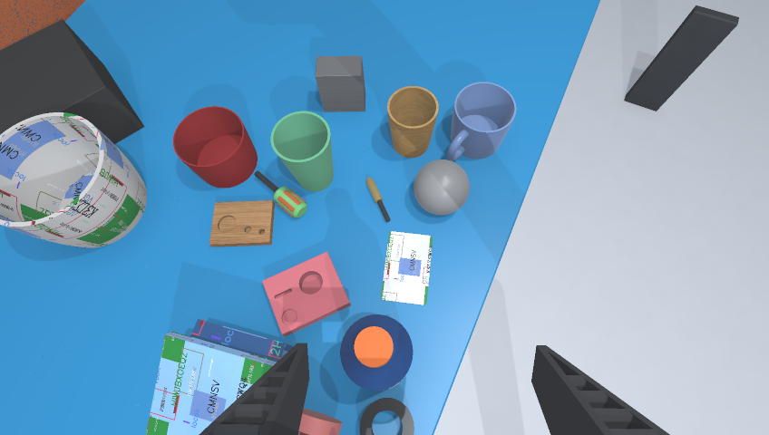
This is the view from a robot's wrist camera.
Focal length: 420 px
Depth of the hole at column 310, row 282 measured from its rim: 16 mm
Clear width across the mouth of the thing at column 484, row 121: 70 mm
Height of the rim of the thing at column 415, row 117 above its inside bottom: 76 mm
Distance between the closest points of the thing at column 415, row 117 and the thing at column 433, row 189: 30 mm
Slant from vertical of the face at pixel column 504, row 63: 90 deg
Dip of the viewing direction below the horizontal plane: 68 deg
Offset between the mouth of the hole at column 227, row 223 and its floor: 5 mm
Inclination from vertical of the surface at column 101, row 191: 1 deg
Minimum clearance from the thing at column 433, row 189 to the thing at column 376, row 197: 40 mm
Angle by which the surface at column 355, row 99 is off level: 90 deg
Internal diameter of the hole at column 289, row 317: 18 mm
